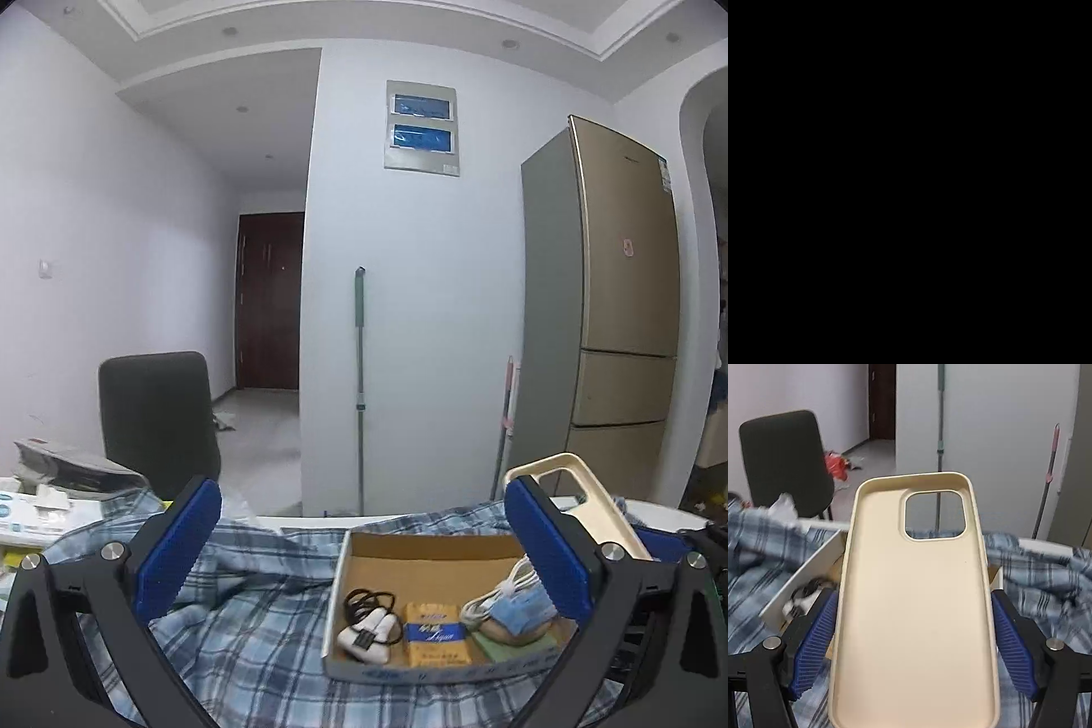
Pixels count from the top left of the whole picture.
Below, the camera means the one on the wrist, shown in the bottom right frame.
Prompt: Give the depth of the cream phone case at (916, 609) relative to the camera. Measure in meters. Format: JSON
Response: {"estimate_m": 0.12}

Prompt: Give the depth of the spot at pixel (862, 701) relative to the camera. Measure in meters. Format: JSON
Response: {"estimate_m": 0.10}

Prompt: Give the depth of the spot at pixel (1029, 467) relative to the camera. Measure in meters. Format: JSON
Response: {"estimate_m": 1.21}

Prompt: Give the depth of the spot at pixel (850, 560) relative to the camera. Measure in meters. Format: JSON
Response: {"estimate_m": 0.14}

